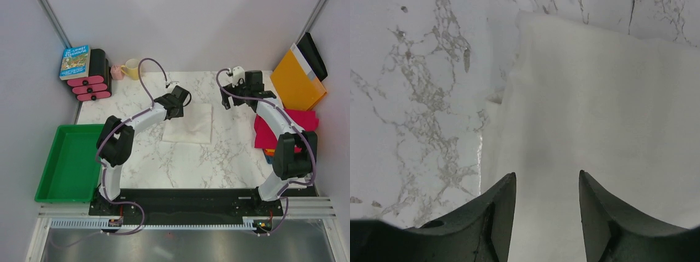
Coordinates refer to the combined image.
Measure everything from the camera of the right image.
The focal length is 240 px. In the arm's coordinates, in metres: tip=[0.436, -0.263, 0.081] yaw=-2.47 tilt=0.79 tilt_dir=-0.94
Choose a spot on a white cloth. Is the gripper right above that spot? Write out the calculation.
White cloth: pixel (627, 122)
Where the gripper would land: (545, 164)
Offset right in the image ≈ 0.068 m
Offset up in the image ≈ 0.034 m
Image right, in the arm's axes = (cos(yaw), sin(yaw)) = (cos(-2.47), sin(-2.47)) = (-0.783, -0.622)
Image up, in the arm's axes = (-sin(yaw), cos(yaw)) = (0.622, -0.783)
Move = offset right × image right + offset up × image up = 0.068 × (-0.783, -0.622) + 0.034 × (0.622, -0.783) = (-0.032, -0.069) m
Target = tip + move = (0.436, -0.263) + (-0.032, -0.069) = (0.404, -0.332) m
Distance to move = √((-0.032)² + (-0.069)²) = 0.076 m
Lined up (within 0.02 m)? 0.076 ≥ 0.02, so no
